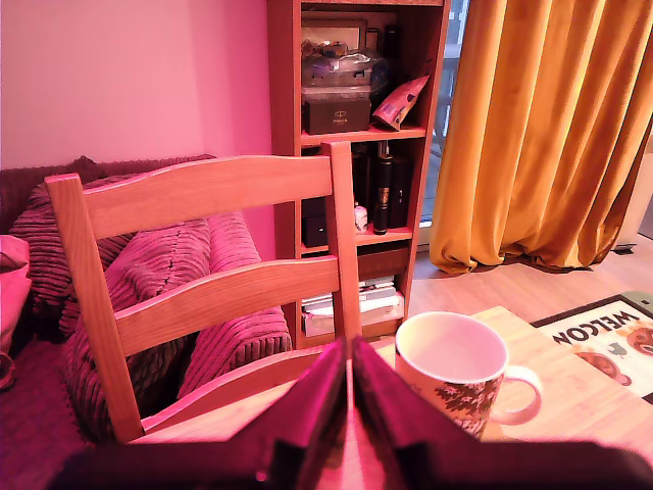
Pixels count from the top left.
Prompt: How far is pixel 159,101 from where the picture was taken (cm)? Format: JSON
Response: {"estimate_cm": 124.7}

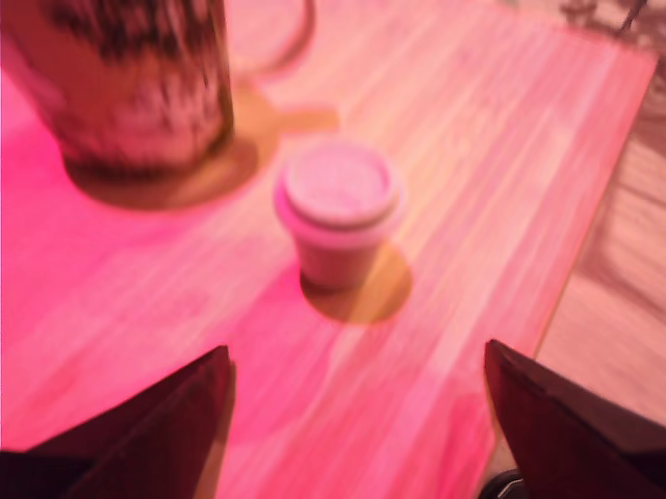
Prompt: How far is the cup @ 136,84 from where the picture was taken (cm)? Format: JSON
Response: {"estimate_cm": 14.1}

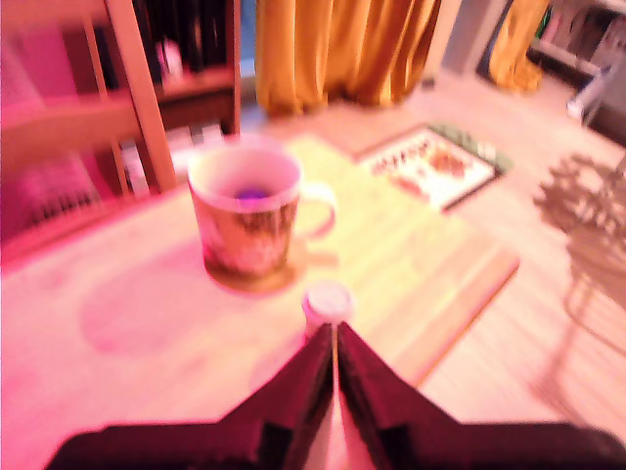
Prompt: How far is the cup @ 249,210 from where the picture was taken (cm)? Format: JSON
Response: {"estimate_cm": 28.9}

